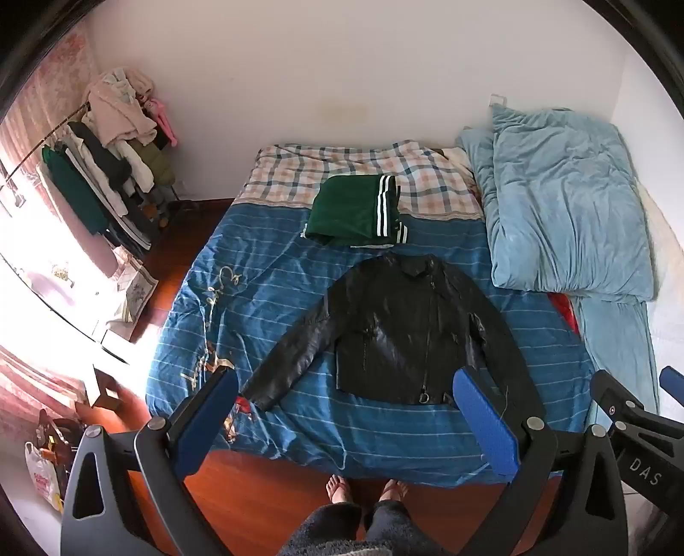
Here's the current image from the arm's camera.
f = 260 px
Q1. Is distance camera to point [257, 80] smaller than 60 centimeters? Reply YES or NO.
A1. NO

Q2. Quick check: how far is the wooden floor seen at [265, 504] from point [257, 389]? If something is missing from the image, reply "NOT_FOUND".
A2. about 76.9 centimeters

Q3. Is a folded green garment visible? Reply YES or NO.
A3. YES

